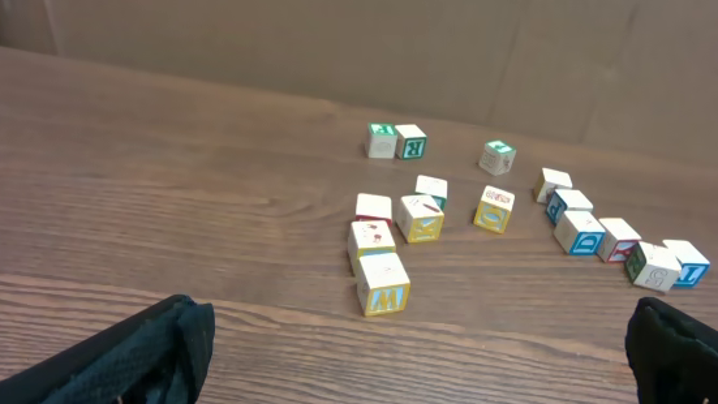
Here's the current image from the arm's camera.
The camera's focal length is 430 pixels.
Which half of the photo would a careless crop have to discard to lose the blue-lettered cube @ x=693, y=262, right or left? right
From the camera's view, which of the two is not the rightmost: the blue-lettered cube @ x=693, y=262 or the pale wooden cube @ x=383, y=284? the pale wooden cube
